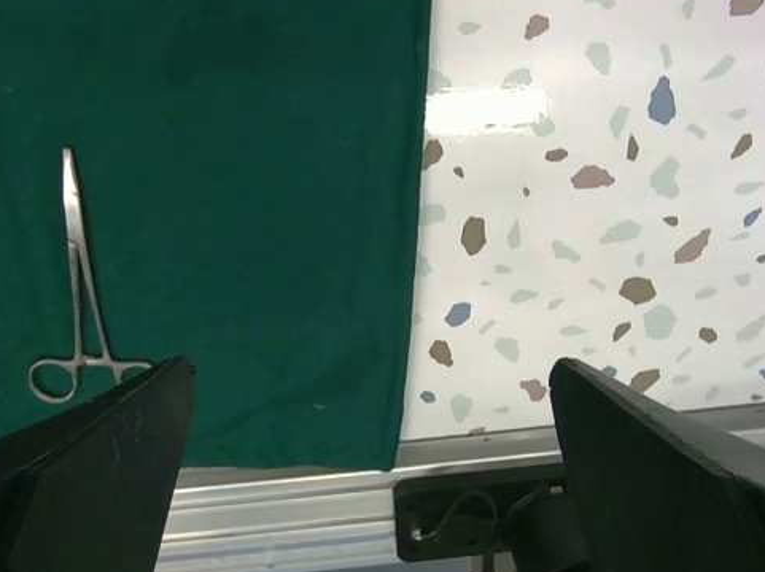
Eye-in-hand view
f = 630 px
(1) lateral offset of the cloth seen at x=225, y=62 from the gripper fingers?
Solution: Left: 6.0 cm.
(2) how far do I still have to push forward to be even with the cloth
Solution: About 15.3 cm.
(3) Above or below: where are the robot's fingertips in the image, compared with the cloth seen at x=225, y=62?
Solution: Below.
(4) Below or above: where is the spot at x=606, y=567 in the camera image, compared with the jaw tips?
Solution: Below.
